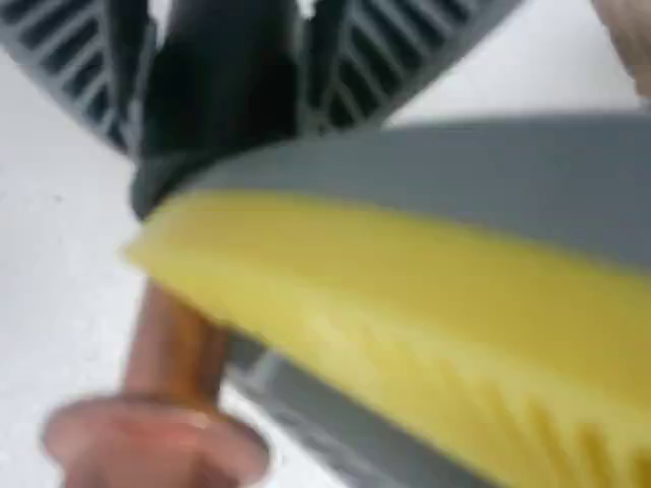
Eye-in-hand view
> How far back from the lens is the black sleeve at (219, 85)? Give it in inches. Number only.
3.1
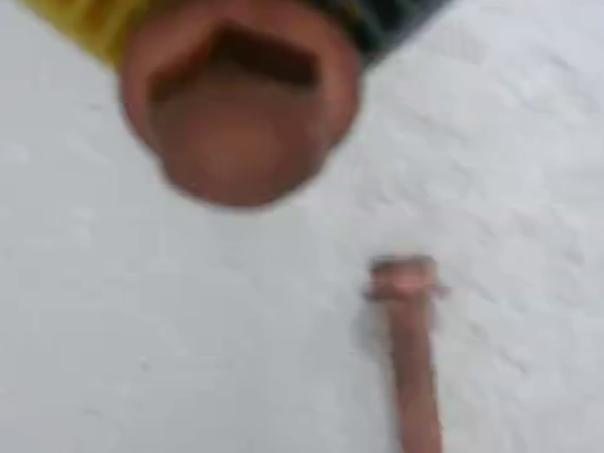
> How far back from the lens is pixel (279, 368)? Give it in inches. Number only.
11.6
